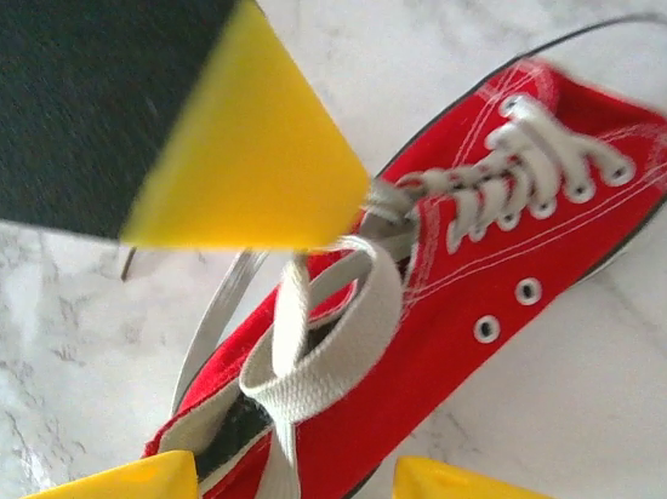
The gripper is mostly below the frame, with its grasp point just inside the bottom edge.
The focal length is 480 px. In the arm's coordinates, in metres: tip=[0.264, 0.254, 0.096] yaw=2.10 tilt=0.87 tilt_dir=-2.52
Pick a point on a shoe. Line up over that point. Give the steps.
Shoe: pixel (534, 178)
Going straight down, the gripper lands at: (306, 484)
Error right in the picture ≈ 0.073 m
Error up in the picture ≈ 0.091 m
Picture right, in the arm's axes = (cos(yaw), sin(yaw)) = (cos(2.10), sin(2.10)) = (-0.505, 0.863)
Picture up, in the arm's axes = (-sin(yaw), cos(yaw)) = (-0.863, -0.505)
Move = error right × picture right + error up × picture up = 0.073 × (-0.505, 0.863) + 0.091 × (-0.863, -0.505) = (-0.115, 0.017) m
Target = tip + move = (0.264, 0.254) + (-0.115, 0.017) = (0.149, 0.271) m
Distance to move = √((-0.115)² + 0.017²) = 0.116 m
Lined up already (within 0.02 m)? 0.116 ≥ 0.02, so no
